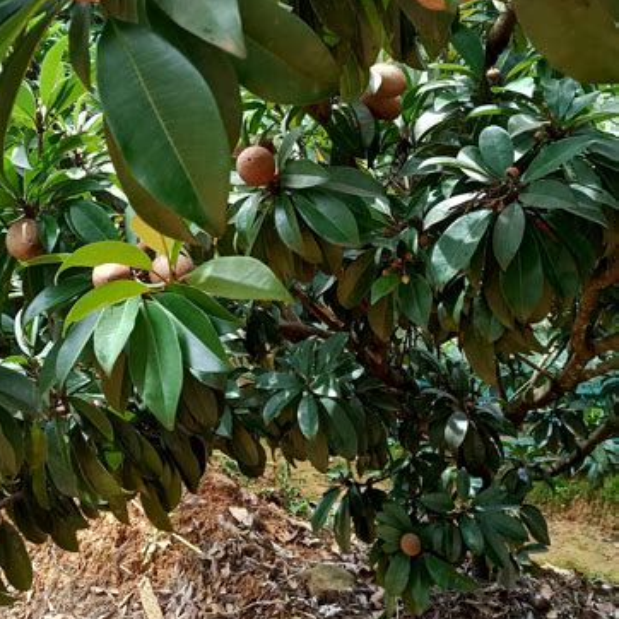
- How long is the green leaf at (165, 123) physically? A rough figure will do.
- It measures roughly 148 millimetres.
- I want to know how far the green leaf at (165, 123) is from the camera. A rough figure will do.
- The depth is 749 millimetres.
- In the real world, how wide is the green leaf at (165, 123)? A rough figure will do.
- Just about 68 millimetres.
